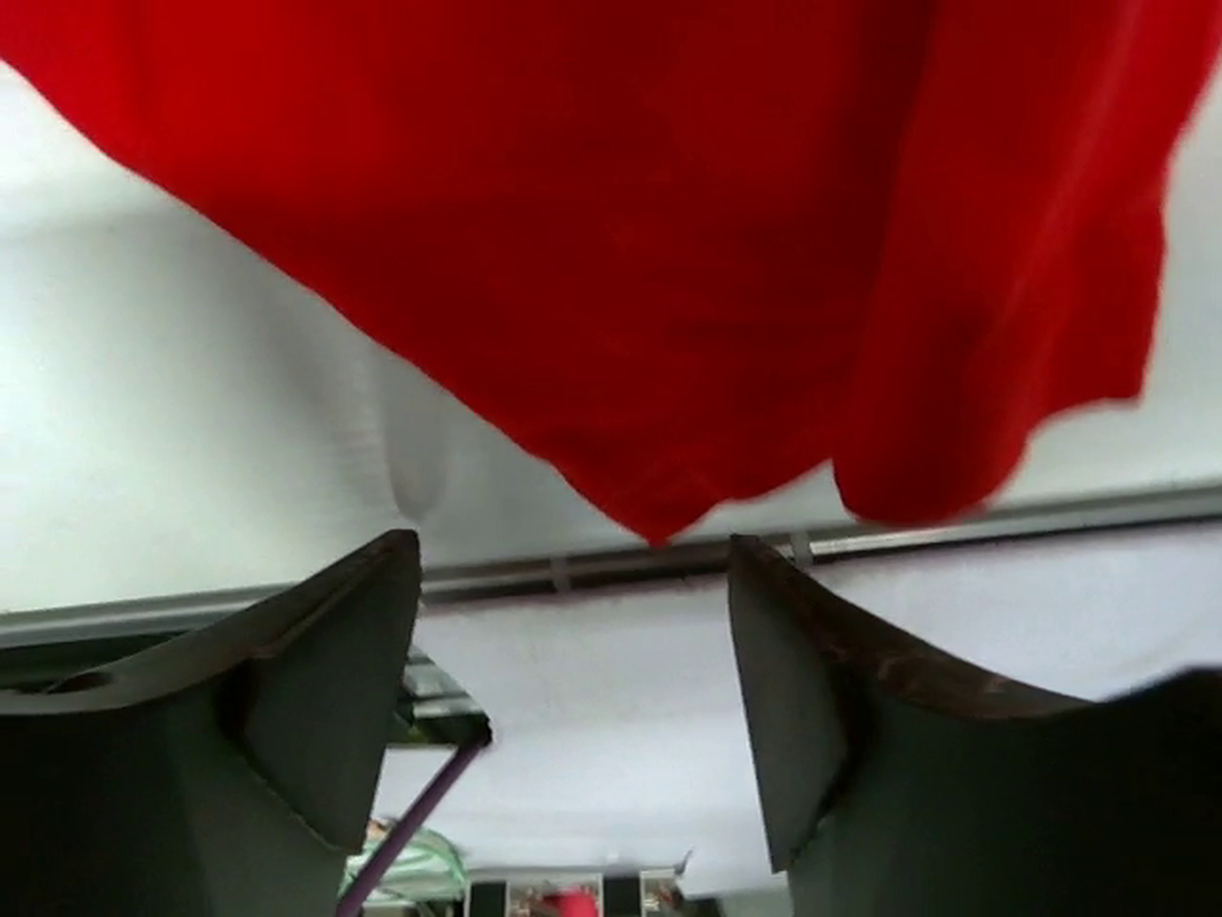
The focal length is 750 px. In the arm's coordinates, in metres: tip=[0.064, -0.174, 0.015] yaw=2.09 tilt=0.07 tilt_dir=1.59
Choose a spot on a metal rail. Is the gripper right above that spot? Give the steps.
Metal rail: at (461, 583)
Going straight down, the gripper lands at: (568, 530)
Offset right in the image ≈ -0.025 m
Offset up in the image ≈ -0.022 m
Image right, in the arm's axes = (cos(yaw), sin(yaw)) = (cos(2.09), sin(2.09)) = (-0.496, 0.868)
Image up, in the arm's axes = (-sin(yaw), cos(yaw)) = (-0.868, -0.496)
Move = offset right * image right + offset up * image up = -0.025 * (-0.496, 0.868) + (-0.022) * (-0.868, -0.496) = (0.031, -0.011) m
New position = tip + move = (0.064, -0.174) + (0.031, -0.011) = (0.095, -0.185) m
Distance to move = sqrt(0.031^2 + (-0.011)^2) = 0.033 m
Lined up (within 0.02 m)? 0.033 >= 0.02, so no
